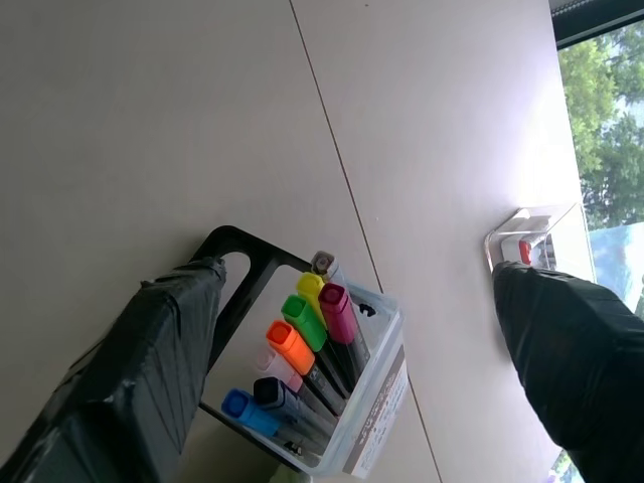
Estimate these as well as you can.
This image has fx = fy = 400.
Q1. How far away does the point at column 180, row 306 sit from the point where this was shot? Roughly is fine.
A1. 0.07 m

Q2. How far away does the point at column 419, row 65 sit from the point where this was shot? Roughly is fine.
A2. 0.32 m

Q3. How far away does the point at column 515, row 112 sit from the point where this was shot? Roughly is fine.
A3. 0.43 m

Q4. How far away does the point at column 260, row 17 sit from the point where this was shot? Roughly is fine.
A4. 0.23 m

Q5. How far away does the point at column 375, row 253 sit from the point where this was shot? Roughly is fine.
A5. 0.28 m

Q6. How far away does the point at column 351, row 377 sit from the point where this was shot? Roughly is fine.
A6. 0.18 m

Q7. How far does the point at column 346, row 240 lie from the point of view of this shot? Roughly is fine.
A7. 0.27 m

Q8. Let me check the distance from the point at column 351, row 377 to the point at column 346, row 240. Roughly is fine.
A8. 0.11 m

